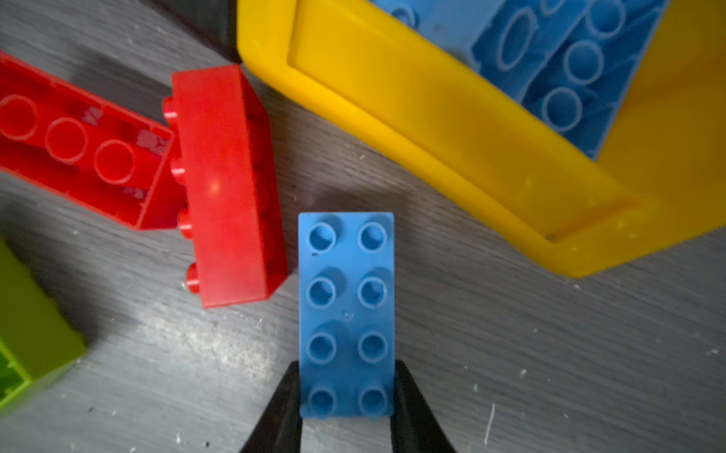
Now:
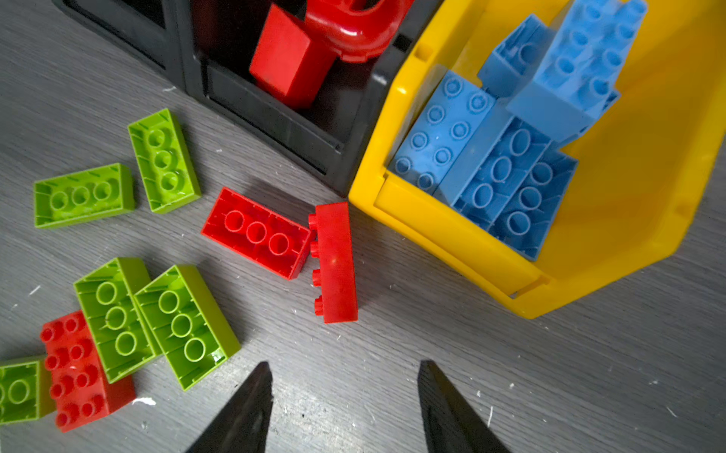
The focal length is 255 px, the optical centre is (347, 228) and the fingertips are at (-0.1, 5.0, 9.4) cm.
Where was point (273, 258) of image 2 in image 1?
[105, 190]
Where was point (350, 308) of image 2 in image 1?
[252, 276]
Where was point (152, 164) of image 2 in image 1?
out of view
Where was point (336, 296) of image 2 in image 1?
[222, 256]
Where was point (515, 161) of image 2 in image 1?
out of view
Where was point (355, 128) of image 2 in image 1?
out of view
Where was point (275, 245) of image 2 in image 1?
[107, 164]
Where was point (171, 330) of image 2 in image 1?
out of view
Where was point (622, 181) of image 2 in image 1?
out of view
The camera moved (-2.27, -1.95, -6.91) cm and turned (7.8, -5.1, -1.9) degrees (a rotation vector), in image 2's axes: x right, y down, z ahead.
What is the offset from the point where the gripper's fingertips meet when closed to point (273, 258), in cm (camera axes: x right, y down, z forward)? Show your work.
Same point in image 1: (105, 190)
Lens distortion: small
Corrected for the turn = (105, 190) rotated by (-7.8, 5.1, 1.9) degrees = (148, 220)
Disparity in x = 148 - 273 = -125 px
Pixels from centre = 148 - 347 = -199 px
Depth = (focal length · move right - pixels from centre · move ahead) / disparity = (255 · (-2.27) - (-199) · (-6.91)) / (-125) = (-578.85 - 1375.09) / (-125) = -1953.94 / (-125) = 15.6 cm
Right of the camera ≈ -4.6 cm
Down from the camera ≈ 1.7 cm
Offset = (right, down, depth) - fingertips = (-4.6, 1.7, 15.6) - (-0.1, 5.0, 9.4) = (-4.5, -3.3, 6.2) cm
Would the fingertips close on that exact spot? no
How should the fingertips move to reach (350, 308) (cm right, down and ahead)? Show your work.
Same point in image 1: (252, 276)
Lens distortion: small
Corrected for the turn = (252, 276) rotated by (-7.8, 5.1, 1.9) degrees = (272, 308)
Disparity in x = 272 - 350 = -78 px
Pixels from centre = 272 - 347 = -75 px
Depth = (focal length · move right - pixels from centre · move ahead) / disparity = (255 · (-2.27) - (-75) · (-6.91)) / (-78) = (-578.85 - 518.25) / (-78) = -1097.1 / (-78) = 14.1 cm
Right of the camera ≈ 0.2 cm
Down from the camera ≈ 4.1 cm
Offset = (right, down, depth) - fingertips = (0.2, 4.1, 14.1) - (-0.1, 5.0, 9.4) = (0.3, -0.9, 4.7) cm
Would the fingertips close on that exact spot? no
